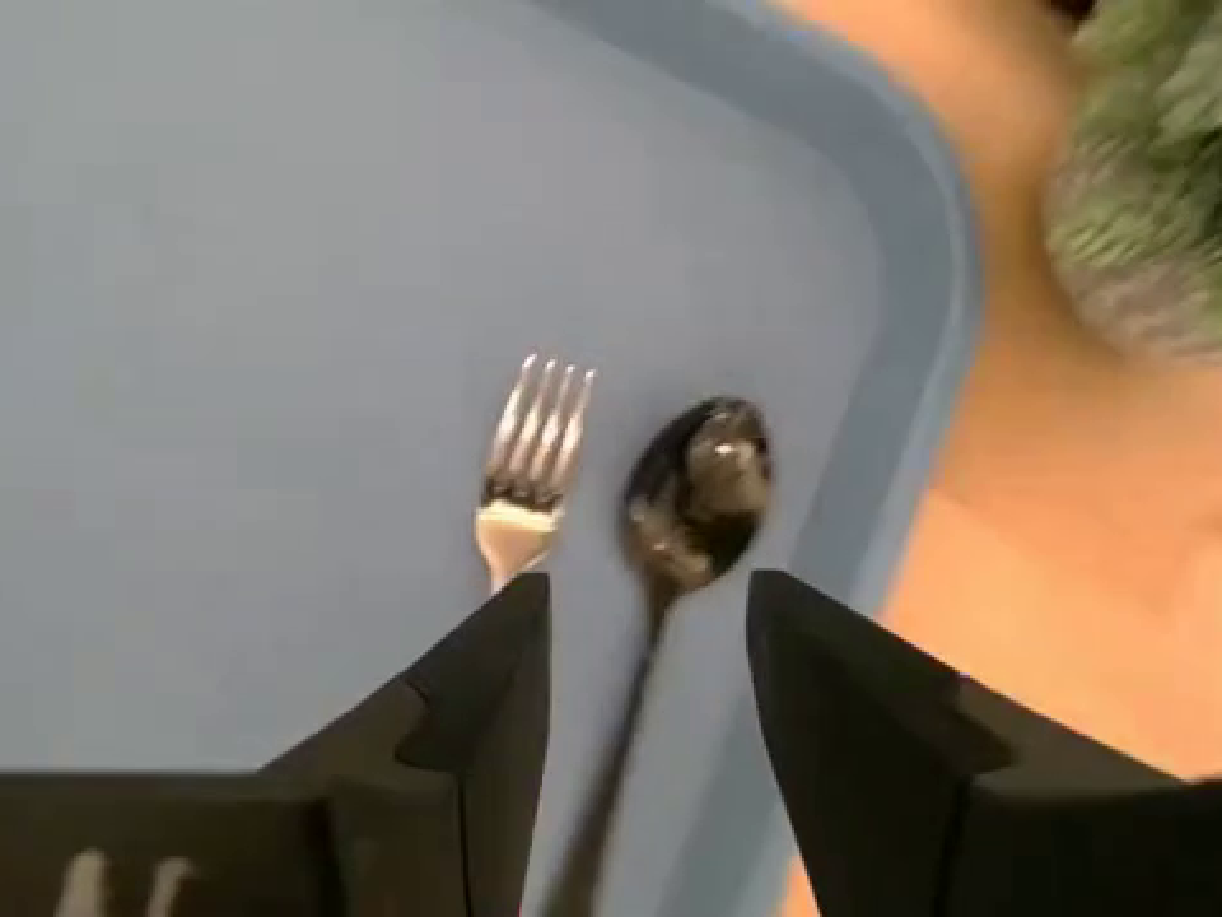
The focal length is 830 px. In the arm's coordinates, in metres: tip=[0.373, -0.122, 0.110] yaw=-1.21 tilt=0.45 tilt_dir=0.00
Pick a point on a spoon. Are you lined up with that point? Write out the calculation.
Spoon: pixel (688, 497)
Going straight down, the gripper lands at: (538, 555)
Gap right in the picture: about 0.035 m
Gap up in the picture: about 0.016 m
Picture right, in the arm's axes = (cos(yaw), sin(yaw)) = (cos(-1.21), sin(-1.21)) = (0.353, -0.936)
Picture up, in the arm's axes = (-sin(yaw), cos(yaw)) = (0.936, 0.353)
Move = gap right * picture right + gap up * picture up = 0.035 * (0.353, -0.936) + 0.016 * (0.936, 0.353) = (0.027, -0.027) m
Target = tip + move = (0.373, -0.122) + (0.027, -0.027) = (0.400, -0.149) m
Length of the move = sqrt(0.027^2 + (-0.027)^2) = 0.038 m
Lined up (within 0.02 m)? 0.038 >= 0.02, so no
